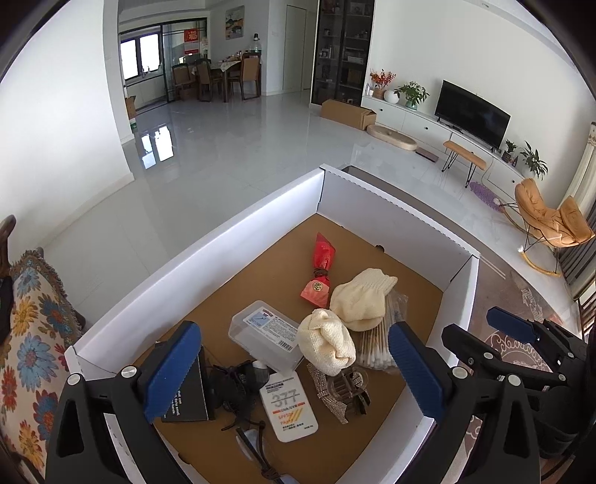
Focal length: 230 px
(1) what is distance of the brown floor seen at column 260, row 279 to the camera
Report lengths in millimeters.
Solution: 332 millimeters.
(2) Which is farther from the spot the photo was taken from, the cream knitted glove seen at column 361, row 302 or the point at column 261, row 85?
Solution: The point at column 261, row 85.
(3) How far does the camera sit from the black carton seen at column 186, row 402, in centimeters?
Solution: 18.9 centimeters.
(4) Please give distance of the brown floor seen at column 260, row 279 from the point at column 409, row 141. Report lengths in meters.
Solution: 2.602 meters.
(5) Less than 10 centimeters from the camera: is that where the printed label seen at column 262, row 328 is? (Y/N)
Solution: N.
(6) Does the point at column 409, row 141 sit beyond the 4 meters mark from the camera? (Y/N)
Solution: N.
